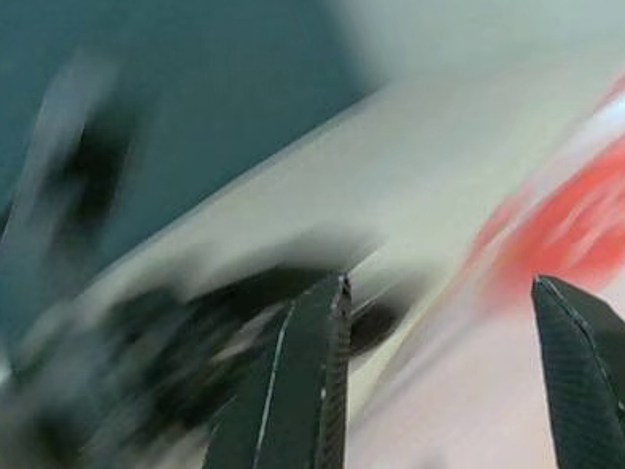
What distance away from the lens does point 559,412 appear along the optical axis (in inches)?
3.74

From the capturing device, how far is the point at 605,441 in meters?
0.076

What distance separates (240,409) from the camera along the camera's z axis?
80 mm

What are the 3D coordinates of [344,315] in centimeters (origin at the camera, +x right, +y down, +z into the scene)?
(0.5, 1.2, 9.9)

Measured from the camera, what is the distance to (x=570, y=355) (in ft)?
0.293

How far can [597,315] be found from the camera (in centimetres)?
8.9

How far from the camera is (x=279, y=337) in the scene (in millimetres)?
89

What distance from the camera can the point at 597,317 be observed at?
8.8cm

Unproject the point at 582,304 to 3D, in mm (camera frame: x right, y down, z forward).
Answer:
(40, 11, 92)

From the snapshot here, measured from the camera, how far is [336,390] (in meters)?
0.086

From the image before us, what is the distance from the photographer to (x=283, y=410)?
7.8 centimetres
